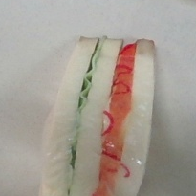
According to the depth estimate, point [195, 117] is 0.232 m from the camera.
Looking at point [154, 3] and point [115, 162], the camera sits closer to point [115, 162].
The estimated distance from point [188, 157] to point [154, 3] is 0.099 m.
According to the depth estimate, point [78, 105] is 0.191 m from the camera.
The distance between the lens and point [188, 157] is 0.237 m.
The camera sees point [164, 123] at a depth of 0.234 m.
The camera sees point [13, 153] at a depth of 0.243 m.
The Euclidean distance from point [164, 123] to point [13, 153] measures 0.099 m.
